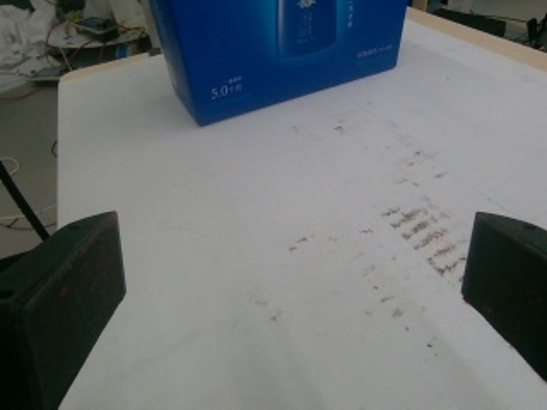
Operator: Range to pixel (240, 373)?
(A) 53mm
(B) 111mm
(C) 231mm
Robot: C
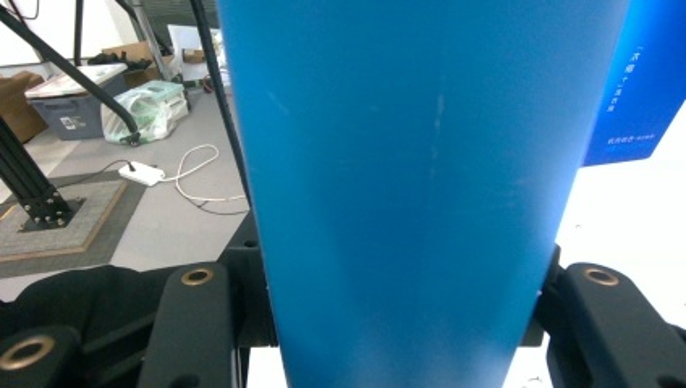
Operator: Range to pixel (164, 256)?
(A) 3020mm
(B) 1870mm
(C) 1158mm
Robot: C
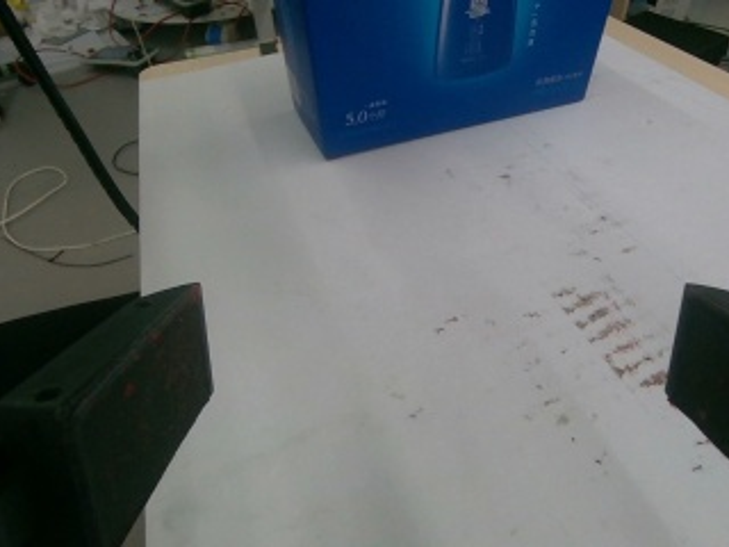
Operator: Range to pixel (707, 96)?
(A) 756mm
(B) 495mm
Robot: B
